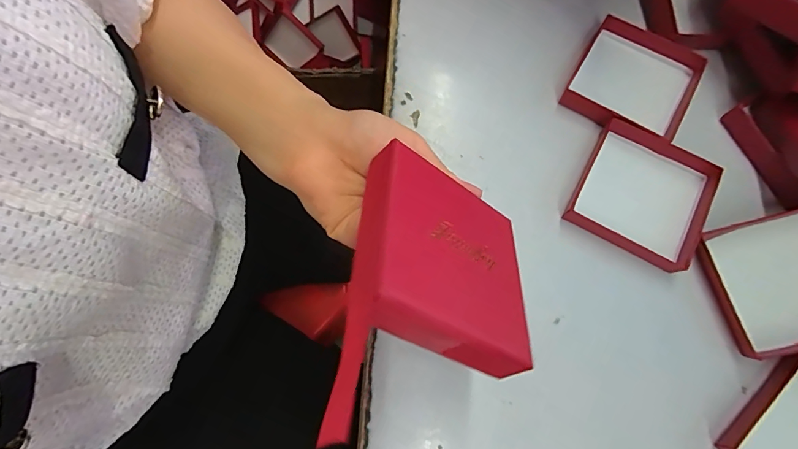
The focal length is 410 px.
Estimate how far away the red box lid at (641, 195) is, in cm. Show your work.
Opposite edges: (583, 168), (704, 224)
Physical span: about 10.4 cm
Apparent span = sqrt((704 - 583)^2 + (224 - 168)^2) = 133 px
Distance from the camera = focal length * physical span / apparent span = 410 * 10.4 / 133 = 32.1 cm
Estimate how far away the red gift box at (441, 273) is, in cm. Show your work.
Opposite edges: (390, 143), (530, 369)
Physical span: about 12.5 cm
Apparent span = sqrt((530 - 390)^2 + (369 - 143)^2) = 266 px
Distance from the camera = focal length * physical span / apparent span = 410 * 12.5 / 266 = 19.3 cm
